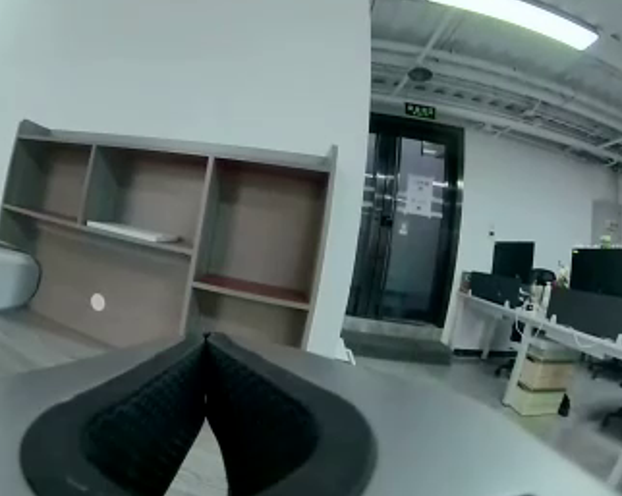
* **lens-to-surface at x=391, y=101 distance:** 304.3 centimeters
* **the surface at x=111, y=35 distance from viewpoint:** 62.1 centimeters
* **depth excess of the surface at x=462, y=325 over the surface at x=261, y=226:** 290.0 centimeters
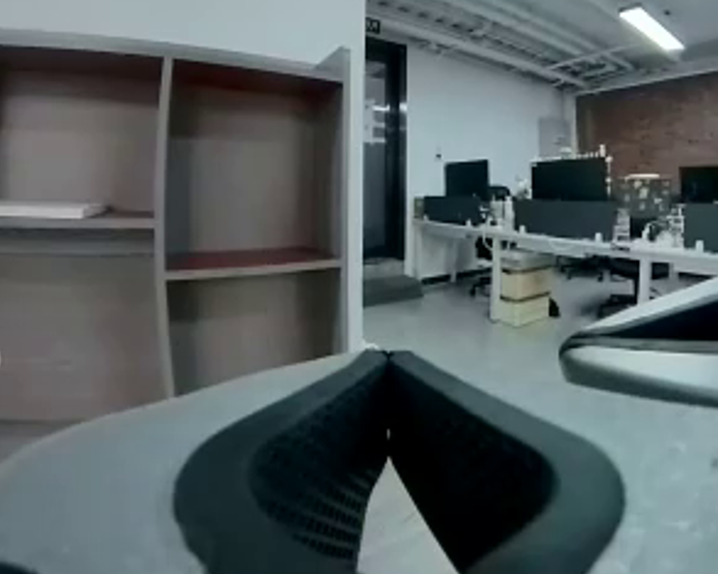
* **lens-to-surface at x=324, y=339 distance:** 65.7 centimeters
* **the surface at x=682, y=359 distance from viewpoint:** 10.5 centimeters
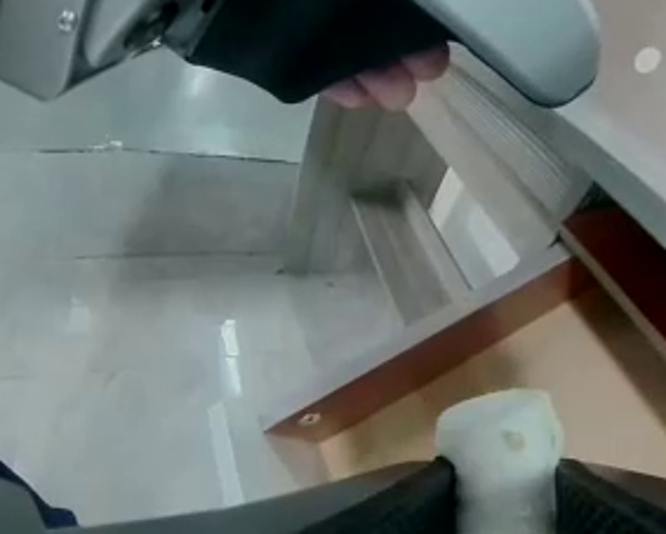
* **lens-to-surface at x=507, y=448 distance:** 8.2 centimeters
* **the surface at x=516, y=198 distance from viewpoint:** 19.2 centimeters
